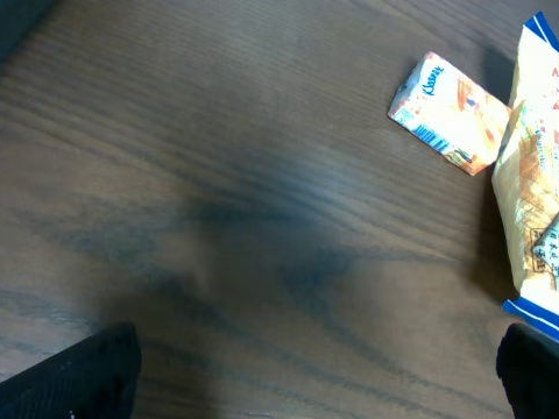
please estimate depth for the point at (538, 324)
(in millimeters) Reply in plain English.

About 203 millimetres.

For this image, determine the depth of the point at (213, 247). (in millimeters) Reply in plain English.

Depth: 198 millimetres.

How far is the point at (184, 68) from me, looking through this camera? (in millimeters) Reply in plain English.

228 millimetres from the camera.

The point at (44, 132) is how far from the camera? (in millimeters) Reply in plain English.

It's roughly 197 millimetres from the lens.

